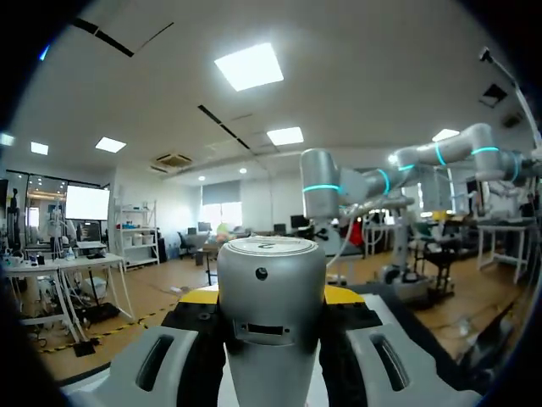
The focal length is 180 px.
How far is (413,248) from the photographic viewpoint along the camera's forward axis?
305.3cm

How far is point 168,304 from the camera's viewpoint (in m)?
1.87

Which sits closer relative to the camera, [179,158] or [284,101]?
[284,101]

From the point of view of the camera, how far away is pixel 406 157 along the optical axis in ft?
1.88

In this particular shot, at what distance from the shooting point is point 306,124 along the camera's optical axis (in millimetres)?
2791

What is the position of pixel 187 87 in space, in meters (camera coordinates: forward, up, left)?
(1.578, 1.447, 1.038)

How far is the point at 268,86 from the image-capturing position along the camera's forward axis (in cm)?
180.2

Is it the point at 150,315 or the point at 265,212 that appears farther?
the point at 265,212

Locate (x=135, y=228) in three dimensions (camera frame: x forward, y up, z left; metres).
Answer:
(3.381, -0.455, 3.377)

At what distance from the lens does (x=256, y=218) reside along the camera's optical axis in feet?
17.54

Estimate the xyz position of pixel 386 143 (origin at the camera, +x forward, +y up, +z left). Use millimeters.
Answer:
(3319, 1503, -2537)

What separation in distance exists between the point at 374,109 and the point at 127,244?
570.8 cm

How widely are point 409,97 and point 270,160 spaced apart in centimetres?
335.7

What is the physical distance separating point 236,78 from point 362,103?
5.828 feet

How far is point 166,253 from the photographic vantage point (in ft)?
15.27

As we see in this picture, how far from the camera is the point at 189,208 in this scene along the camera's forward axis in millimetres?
5706

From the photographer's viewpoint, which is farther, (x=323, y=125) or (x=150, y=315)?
(x=323, y=125)

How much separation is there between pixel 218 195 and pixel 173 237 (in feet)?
6.62

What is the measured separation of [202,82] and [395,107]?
2733 mm

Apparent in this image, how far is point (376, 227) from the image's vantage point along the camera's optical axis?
4.17 m

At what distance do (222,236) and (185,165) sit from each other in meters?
2.95

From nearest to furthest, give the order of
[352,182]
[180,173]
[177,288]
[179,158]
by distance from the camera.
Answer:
[352,182] < [177,288] < [179,158] < [180,173]

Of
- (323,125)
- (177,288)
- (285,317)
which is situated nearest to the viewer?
(285,317)
